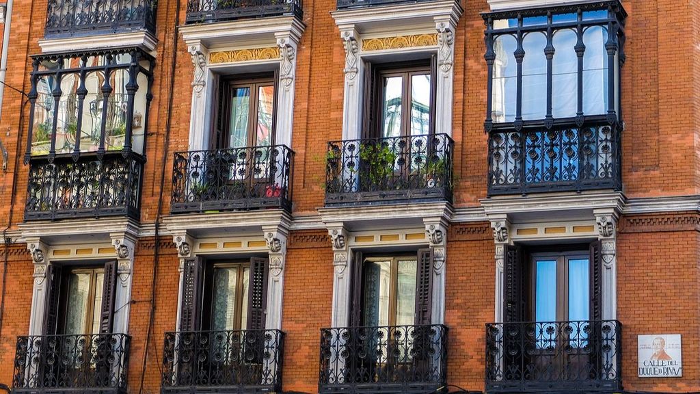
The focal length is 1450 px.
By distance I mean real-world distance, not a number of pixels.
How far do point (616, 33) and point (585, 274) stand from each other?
3.91 meters

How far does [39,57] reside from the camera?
26.6 metres

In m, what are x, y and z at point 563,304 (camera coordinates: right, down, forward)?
(3.43, 1.73, 23.27)

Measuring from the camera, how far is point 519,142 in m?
23.5

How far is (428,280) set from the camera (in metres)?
23.7

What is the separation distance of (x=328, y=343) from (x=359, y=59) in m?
5.07

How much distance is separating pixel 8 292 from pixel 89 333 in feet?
6.14

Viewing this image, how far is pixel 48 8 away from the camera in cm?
2753

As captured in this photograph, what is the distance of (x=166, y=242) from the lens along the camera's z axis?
25672mm

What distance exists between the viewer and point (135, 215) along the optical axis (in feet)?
84.2

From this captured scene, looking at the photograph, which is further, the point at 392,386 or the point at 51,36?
the point at 51,36

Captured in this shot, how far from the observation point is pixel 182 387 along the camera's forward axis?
2423 centimetres

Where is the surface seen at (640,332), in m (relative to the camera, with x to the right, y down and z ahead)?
(4.48, 2.09, 22.34)

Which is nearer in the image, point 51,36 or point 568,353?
point 568,353

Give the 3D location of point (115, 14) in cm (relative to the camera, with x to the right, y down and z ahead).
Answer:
(-436, -341, 2703)

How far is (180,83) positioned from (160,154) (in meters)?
1.40

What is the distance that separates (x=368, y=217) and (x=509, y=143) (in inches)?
103

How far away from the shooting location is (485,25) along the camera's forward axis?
2462 centimetres

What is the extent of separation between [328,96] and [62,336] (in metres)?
6.25

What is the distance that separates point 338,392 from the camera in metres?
23.4
